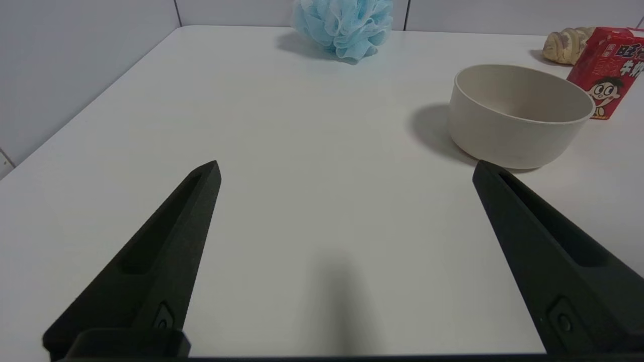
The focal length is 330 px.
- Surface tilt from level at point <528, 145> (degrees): 78
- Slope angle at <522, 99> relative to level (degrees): 89
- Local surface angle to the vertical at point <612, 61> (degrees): 3
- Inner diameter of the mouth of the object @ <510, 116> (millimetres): 106
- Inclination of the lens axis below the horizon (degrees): 42
